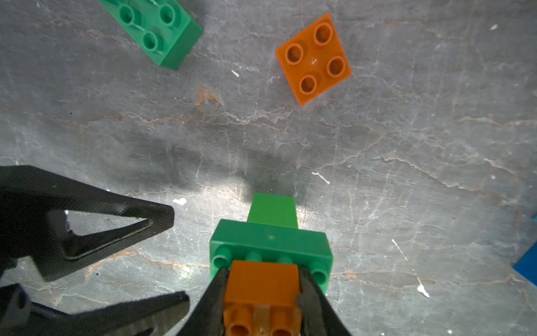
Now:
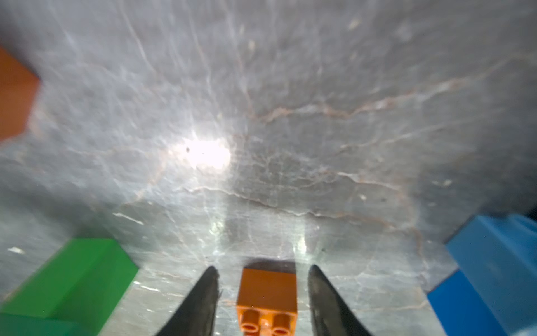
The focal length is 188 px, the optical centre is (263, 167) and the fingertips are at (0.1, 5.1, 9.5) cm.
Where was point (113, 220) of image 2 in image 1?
[307, 178]
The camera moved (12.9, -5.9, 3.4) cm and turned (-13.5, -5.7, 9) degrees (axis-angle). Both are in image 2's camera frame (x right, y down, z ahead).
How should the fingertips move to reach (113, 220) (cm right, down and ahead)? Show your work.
In image 1: (307, 178)
Lens distortion: small
Corrected for the turn = (307, 178) rotated by (13.5, 5.7, -9) degrees = (326, 124)
Shift in x = 326 - 113 = 213 px
Pixels from centre = 326 - 263 = 63 px
Depth = (focal length * move right - pixels from centre * move ahead) / shift = (188 * 12.9 - 63 * 3.4) / 213 = (2425.2 - 214.2) / 213 = 2211 / 213 = 10.4 cm
Right of the camera: about -8.3 cm
Down from the camera: about 2.7 cm
From the fingertips = (right, down, depth) - fingertips = (-8.3, 2.7, 10.4) - (0.1, 5.1, 9.5) = (-8.4, -2.4, 0.9) cm
Would the fingertips close on that exact spot? no
